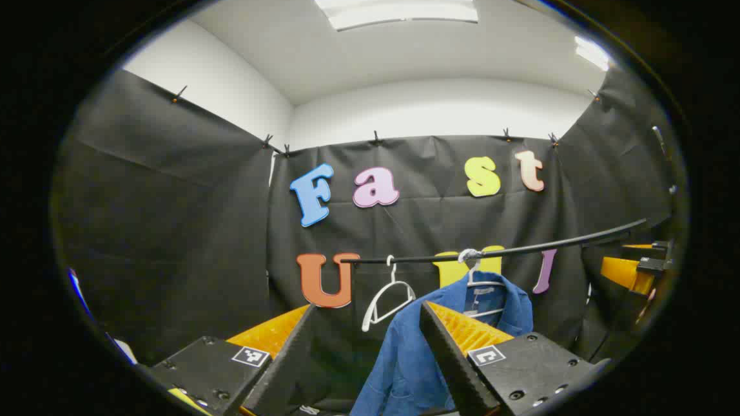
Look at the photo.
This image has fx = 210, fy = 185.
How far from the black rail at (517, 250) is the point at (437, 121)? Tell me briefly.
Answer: Around 62.5 inches, point to point.
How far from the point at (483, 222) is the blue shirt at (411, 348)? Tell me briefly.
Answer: Around 26.7 inches, point to point.
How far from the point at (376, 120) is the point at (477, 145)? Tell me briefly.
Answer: Around 45.3 inches, point to point.
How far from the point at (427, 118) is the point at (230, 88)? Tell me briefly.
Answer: Around 73.5 inches, point to point.
